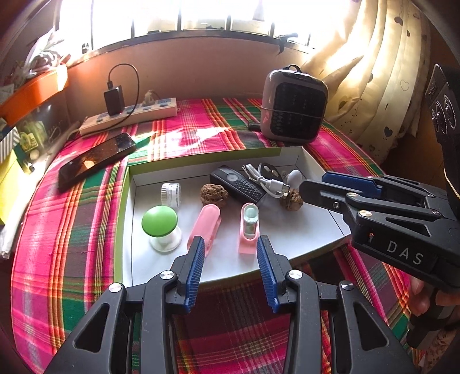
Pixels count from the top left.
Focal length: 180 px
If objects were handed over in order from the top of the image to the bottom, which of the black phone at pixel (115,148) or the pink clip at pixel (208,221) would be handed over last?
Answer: the pink clip
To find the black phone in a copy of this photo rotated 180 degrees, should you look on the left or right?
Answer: right
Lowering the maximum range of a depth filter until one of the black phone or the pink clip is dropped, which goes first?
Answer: the black phone
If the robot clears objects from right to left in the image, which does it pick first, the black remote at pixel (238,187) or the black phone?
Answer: the black remote
